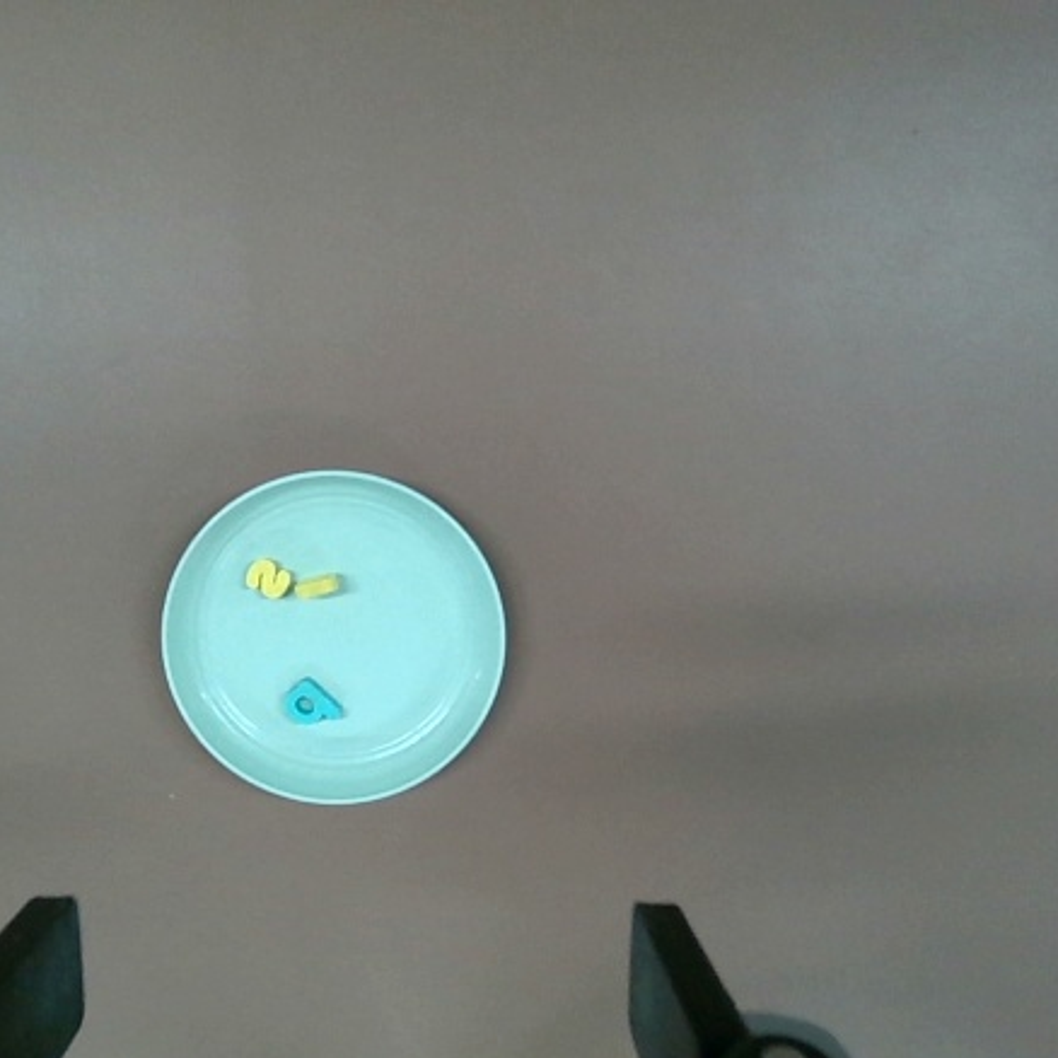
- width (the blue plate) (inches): 7.8
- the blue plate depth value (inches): 22.2
